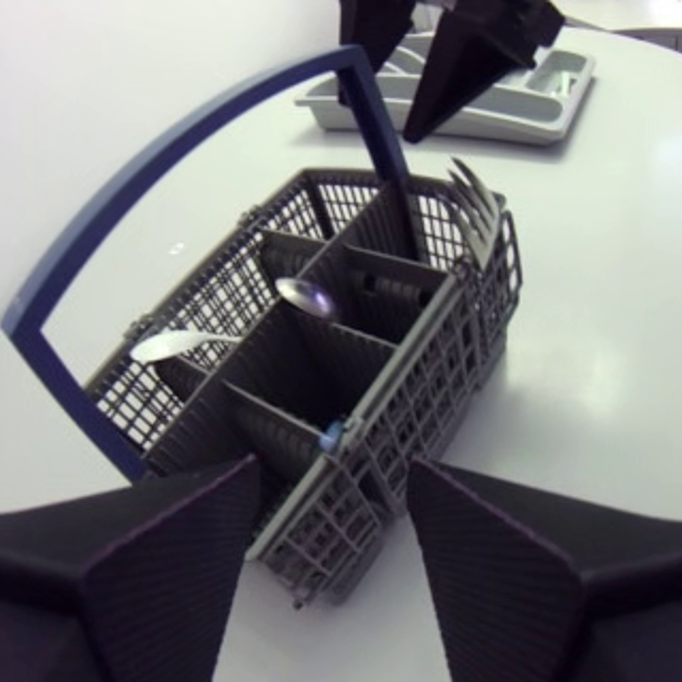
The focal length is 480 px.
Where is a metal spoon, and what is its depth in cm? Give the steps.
Position in the image: (303, 295)
Opposite edges: (278, 282), (337, 311)
Span in the image = √((337 − 278)² + (311 − 282)²) = 66 px
Physical span ≈ 3.3 cm
Depth = focal length × physical span ÷ span in the image = 480 × 3.3 ÷ 66 = 24.0 cm
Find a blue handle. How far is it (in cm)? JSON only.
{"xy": [128, 184], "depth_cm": 14.8}
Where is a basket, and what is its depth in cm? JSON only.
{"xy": [337, 397], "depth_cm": 29.1}
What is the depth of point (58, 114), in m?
0.590
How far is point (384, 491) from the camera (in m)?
0.224
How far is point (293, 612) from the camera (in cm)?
24.7
